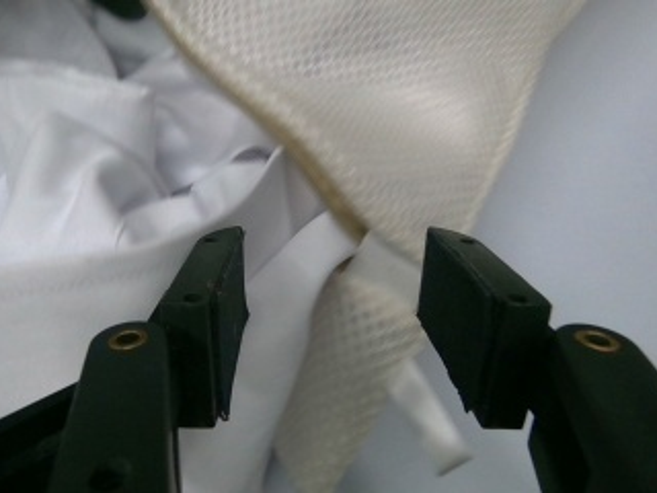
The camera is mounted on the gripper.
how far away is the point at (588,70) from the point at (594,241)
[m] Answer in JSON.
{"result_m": 0.109}
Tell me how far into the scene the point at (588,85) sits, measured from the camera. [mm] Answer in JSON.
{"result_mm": 258}
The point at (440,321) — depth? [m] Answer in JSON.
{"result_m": 0.094}
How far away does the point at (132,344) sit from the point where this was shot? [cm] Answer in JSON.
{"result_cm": 6.5}
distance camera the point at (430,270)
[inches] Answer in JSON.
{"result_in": 3.9}
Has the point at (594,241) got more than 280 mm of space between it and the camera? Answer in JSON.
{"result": false}
